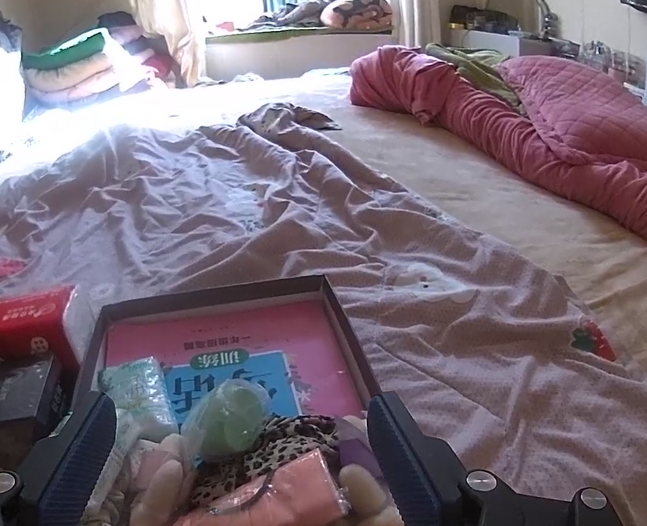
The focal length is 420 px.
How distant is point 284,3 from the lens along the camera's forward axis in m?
3.159

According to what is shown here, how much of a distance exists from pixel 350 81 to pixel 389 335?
1.527 metres

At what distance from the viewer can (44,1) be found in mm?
1918

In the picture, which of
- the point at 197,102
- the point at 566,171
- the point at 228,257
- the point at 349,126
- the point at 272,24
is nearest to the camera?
the point at 228,257

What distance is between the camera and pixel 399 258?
1.636 feet

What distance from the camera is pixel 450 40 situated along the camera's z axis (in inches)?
112.50

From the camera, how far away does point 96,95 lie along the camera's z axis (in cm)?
161.7

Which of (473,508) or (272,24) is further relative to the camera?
(272,24)

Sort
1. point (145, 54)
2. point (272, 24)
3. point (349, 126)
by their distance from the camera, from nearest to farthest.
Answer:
point (349, 126) → point (145, 54) → point (272, 24)

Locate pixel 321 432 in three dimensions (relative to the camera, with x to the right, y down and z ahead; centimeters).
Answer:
(0.2, 10.5, 24.6)

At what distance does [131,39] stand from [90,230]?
2.112 metres

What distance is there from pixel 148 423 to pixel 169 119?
1.084 metres

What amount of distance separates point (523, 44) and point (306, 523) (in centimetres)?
282.5

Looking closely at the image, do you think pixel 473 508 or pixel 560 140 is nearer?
pixel 473 508

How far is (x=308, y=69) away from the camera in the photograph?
2.850m

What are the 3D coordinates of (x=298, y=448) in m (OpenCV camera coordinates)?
(-0.011, 0.104, 0.219)

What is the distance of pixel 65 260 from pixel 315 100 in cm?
100.6

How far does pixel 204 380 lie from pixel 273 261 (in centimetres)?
18.3

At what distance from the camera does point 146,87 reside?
5.827 ft

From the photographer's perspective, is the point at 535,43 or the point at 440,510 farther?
the point at 535,43

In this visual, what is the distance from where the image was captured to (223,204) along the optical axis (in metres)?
0.634

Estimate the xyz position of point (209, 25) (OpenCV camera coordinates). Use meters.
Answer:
(-0.819, -1.921, 2.865)

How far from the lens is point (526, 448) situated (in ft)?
0.890
